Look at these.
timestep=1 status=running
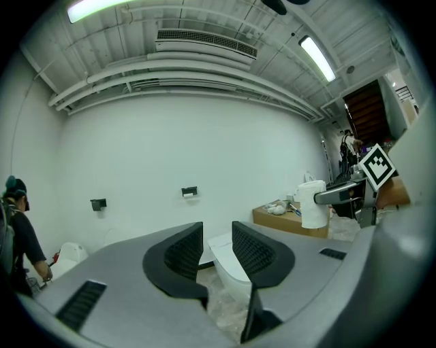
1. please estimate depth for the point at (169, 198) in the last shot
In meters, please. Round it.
1.2
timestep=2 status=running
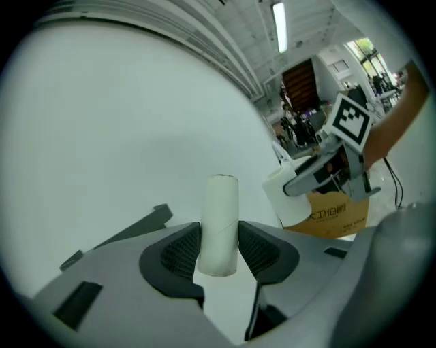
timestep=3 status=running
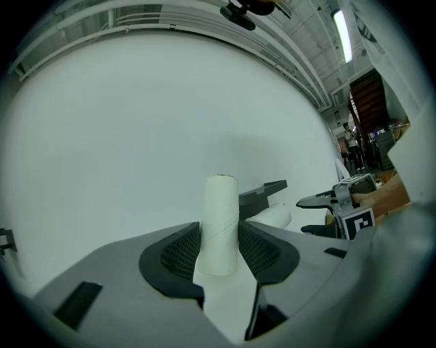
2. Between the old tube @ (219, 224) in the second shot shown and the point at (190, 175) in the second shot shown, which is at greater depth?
point at (190, 175) in the second shot shown
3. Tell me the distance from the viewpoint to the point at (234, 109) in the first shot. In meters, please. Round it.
1.6
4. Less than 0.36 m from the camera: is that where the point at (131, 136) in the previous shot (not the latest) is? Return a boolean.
True
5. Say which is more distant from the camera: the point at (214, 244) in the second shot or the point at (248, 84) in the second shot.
point at (248, 84) in the second shot
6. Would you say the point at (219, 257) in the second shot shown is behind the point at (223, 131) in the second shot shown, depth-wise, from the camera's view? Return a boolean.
False
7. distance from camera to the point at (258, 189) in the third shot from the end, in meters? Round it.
1.6
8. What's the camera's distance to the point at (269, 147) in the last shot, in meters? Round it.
0.4
